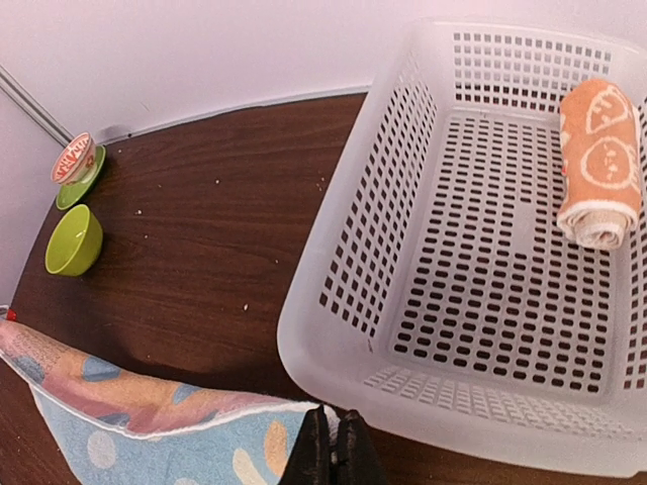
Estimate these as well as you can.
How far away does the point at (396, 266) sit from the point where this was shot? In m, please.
0.269 m.

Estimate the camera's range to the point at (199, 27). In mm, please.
Maybe 380 mm.

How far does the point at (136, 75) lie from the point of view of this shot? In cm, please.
Around 46.3 cm.

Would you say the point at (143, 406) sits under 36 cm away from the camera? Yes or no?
Yes

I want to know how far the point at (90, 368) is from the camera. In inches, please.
Looks like 11.8 in.

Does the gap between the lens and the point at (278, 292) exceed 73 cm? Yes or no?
No

